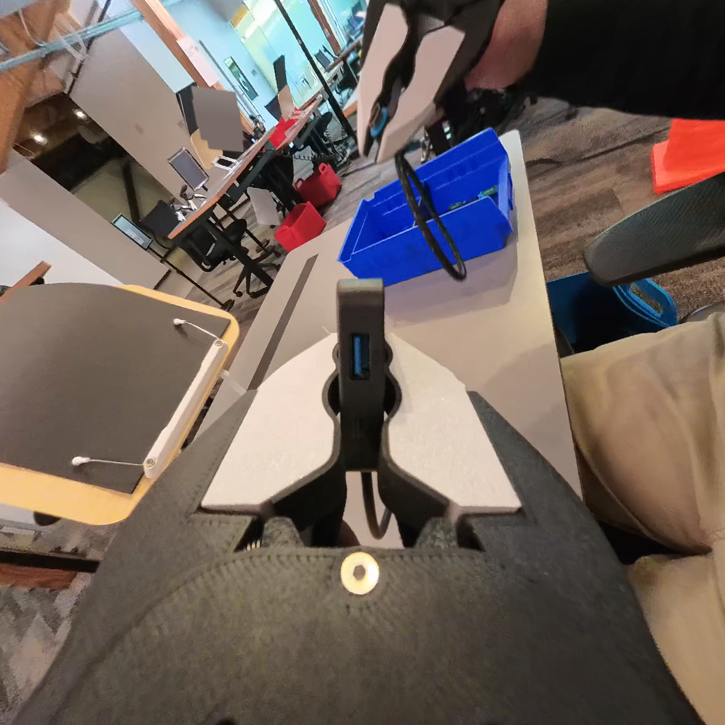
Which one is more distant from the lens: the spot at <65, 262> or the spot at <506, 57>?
the spot at <65, 262>
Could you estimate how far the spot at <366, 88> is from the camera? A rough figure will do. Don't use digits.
twenty-four centimetres
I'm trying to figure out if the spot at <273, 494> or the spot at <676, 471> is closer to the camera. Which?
the spot at <273, 494>
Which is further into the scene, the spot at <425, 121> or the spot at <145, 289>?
the spot at <145, 289>
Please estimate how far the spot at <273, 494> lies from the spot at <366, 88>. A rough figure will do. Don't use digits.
thirty centimetres
